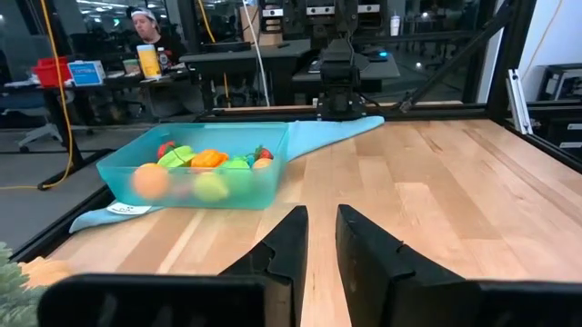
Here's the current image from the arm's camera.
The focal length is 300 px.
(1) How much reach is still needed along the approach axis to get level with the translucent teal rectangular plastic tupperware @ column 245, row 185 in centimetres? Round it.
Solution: 26
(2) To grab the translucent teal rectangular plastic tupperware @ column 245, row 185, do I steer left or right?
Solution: left
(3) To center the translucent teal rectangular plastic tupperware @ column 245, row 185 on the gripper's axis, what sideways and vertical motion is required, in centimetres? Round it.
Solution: left 7 / down 10
